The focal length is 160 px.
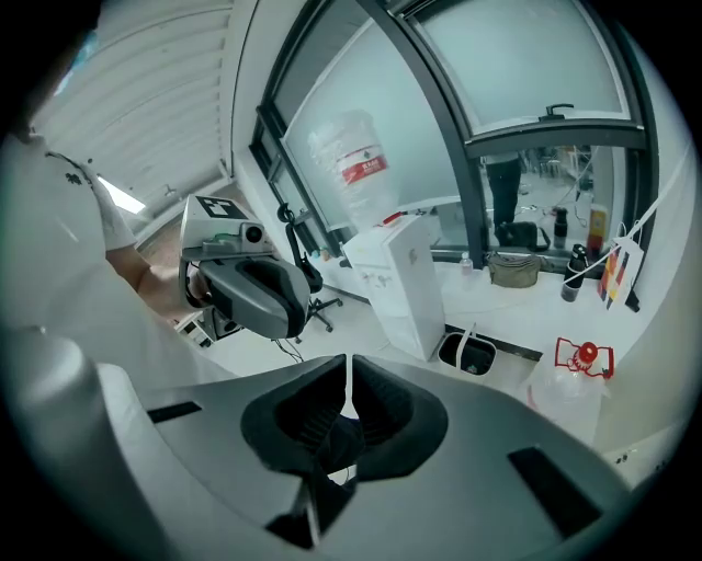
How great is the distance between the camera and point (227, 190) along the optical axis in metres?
2.66

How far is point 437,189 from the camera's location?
0.88m

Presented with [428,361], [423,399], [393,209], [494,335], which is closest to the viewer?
[423,399]

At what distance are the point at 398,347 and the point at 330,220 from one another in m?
1.58

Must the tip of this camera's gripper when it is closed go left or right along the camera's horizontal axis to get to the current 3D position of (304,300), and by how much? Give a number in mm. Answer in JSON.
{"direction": "left", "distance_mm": 27}

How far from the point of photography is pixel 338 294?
213.8cm

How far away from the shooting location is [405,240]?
0.63 meters

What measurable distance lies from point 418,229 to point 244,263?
697 mm

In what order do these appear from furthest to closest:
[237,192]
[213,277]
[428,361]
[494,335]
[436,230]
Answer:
[237,192]
[436,230]
[428,361]
[494,335]
[213,277]

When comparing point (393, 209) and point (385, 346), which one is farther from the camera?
point (385, 346)

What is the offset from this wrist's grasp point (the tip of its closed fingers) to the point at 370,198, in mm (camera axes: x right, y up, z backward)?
(77, 352, -484)

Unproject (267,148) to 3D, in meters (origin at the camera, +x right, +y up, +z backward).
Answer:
(-1.312, 2.004, -2.009)

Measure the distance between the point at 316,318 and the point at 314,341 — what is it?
34.4cm

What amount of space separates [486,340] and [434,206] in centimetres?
93.4

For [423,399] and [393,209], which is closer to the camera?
[423,399]

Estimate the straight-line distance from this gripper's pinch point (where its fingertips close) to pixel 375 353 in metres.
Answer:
1.21

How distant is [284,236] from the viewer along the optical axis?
2646mm

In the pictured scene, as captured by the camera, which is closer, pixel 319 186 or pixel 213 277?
pixel 213 277

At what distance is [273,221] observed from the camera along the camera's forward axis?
98.94 inches

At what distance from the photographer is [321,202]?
71.84 inches

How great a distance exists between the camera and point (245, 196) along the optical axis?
284.1 centimetres

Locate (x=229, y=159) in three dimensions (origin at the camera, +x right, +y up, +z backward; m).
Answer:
(-2.140, 2.076, -2.134)

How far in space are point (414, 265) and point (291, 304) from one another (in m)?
0.66

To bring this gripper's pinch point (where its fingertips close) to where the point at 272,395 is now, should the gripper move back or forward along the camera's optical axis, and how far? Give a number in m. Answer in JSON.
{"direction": "back", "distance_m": 0.049}

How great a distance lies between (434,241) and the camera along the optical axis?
4.061 feet

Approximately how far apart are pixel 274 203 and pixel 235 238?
2847mm

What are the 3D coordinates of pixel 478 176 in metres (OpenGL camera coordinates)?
(0.685, 0.543, -0.678)
